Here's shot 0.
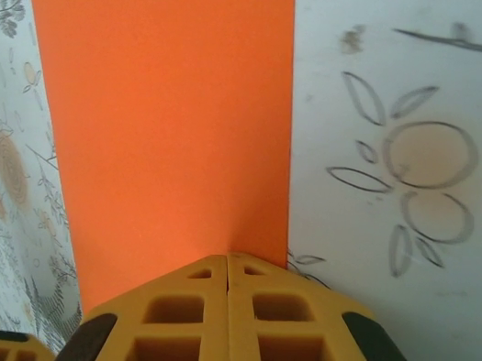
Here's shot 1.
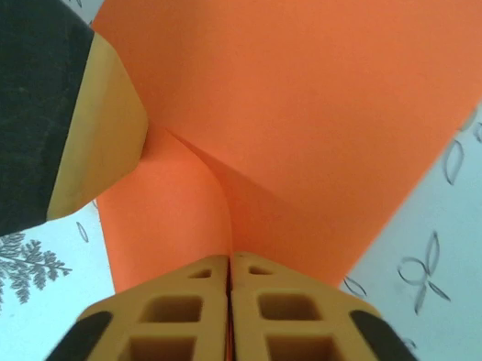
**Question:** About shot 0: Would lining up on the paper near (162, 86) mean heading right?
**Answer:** no

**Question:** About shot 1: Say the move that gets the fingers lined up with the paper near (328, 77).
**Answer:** right 1.0 in, then up 1.8 in

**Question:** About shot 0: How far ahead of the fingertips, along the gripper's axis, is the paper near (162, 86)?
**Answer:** 0.9 in

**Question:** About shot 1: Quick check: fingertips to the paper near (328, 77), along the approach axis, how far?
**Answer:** 0.8 in

